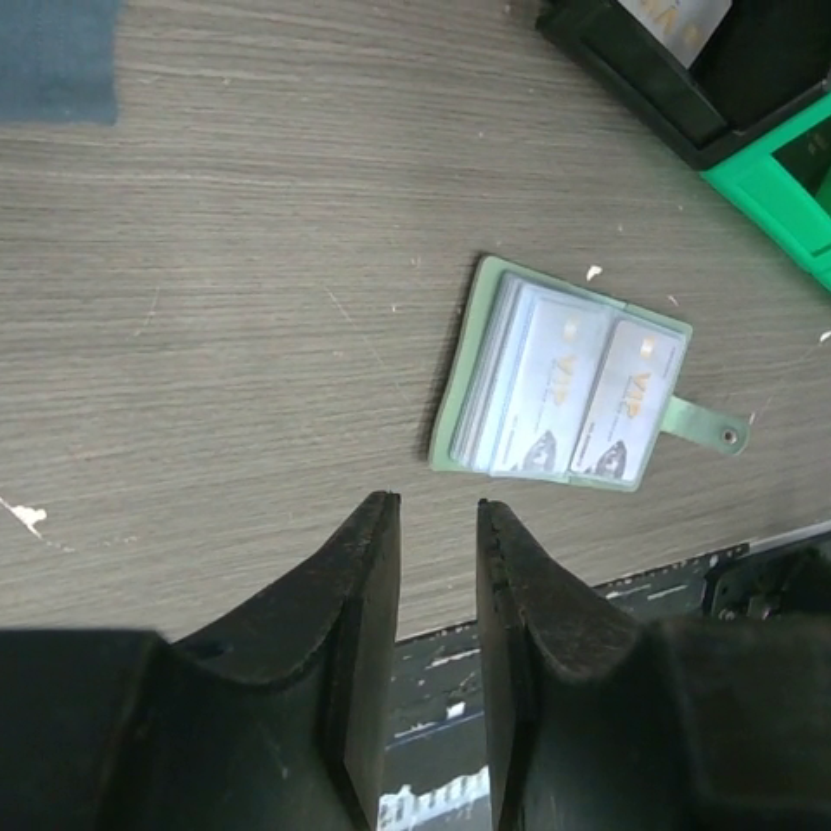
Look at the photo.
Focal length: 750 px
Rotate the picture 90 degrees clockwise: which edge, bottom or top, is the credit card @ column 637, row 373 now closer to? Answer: Bottom
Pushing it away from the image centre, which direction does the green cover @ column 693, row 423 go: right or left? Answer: Right
